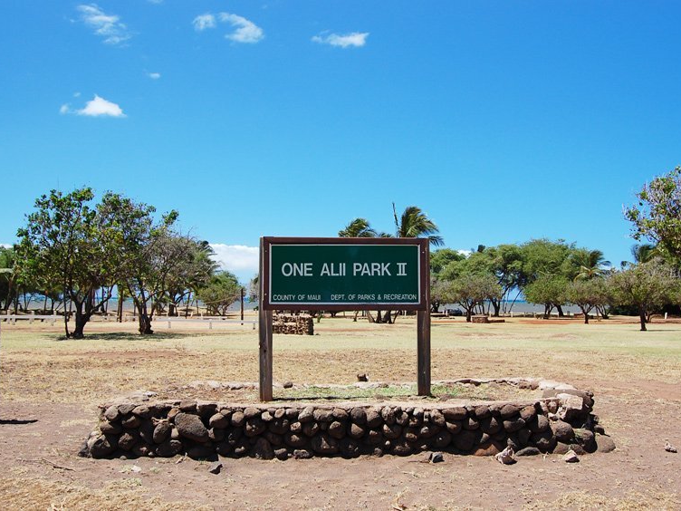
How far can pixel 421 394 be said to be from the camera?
7.69 metres

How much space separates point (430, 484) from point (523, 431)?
4.96 feet

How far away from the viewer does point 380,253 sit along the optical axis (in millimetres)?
7827

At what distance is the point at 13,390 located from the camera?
35.0ft

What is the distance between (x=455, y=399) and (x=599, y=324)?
142 feet

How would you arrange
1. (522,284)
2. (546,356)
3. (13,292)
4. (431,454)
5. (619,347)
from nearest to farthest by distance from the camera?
(431,454) < (546,356) < (619,347) < (13,292) < (522,284)

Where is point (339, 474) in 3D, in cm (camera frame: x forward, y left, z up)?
(585, 1, -212)

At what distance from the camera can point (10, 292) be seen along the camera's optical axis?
5616cm

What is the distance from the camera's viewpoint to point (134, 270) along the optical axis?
29657 mm

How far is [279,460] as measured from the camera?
20.6 feet

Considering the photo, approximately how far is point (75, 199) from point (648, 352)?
2349 centimetres

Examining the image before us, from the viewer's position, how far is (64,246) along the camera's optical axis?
26.8 m

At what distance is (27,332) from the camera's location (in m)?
29.2

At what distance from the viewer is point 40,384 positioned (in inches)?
452

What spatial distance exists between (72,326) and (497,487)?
117 feet

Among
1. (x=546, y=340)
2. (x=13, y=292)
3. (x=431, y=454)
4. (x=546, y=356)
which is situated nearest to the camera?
(x=431, y=454)

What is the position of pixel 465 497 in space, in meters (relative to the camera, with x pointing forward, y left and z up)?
(5.18, -1.08, -2.09)

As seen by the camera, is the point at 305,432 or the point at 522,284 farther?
the point at 522,284

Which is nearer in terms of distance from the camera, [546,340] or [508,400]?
[508,400]

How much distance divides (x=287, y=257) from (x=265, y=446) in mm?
2448

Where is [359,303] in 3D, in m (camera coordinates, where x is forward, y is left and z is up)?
(7.70, -0.24, -0.61)

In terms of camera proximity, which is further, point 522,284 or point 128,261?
point 522,284

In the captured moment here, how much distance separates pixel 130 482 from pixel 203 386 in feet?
9.45
